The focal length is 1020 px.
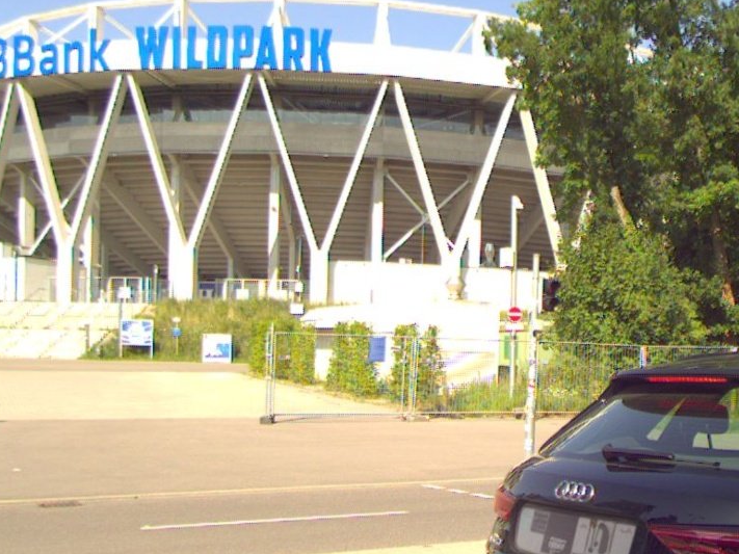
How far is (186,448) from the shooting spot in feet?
56.6

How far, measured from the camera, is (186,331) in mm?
65385

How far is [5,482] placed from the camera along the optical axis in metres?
13.4

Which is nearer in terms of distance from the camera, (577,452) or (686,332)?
(577,452)

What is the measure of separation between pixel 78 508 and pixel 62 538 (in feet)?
7.24

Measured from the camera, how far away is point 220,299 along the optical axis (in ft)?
229

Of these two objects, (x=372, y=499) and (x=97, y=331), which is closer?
(x=372, y=499)

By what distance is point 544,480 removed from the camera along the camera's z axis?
345cm

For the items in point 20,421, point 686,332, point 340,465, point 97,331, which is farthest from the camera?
point 97,331

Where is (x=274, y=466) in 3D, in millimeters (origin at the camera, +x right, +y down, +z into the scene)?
(-1390, 2728, 15296)

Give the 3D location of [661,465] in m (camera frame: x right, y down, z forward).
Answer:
(0.92, 0.57, 3.13)

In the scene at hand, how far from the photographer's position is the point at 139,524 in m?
9.73

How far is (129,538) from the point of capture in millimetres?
8866

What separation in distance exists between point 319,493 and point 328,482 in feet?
4.97

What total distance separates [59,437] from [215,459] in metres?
3.78

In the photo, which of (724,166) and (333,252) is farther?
(333,252)

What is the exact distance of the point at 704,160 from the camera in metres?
31.7

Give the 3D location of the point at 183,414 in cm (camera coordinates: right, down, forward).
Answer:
(-405, 292, 2277)

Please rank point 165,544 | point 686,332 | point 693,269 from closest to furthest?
point 165,544 → point 686,332 → point 693,269

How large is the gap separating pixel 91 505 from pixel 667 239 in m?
26.9

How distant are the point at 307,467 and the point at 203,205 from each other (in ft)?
212

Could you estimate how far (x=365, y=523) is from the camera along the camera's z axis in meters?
9.69

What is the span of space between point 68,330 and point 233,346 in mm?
10920
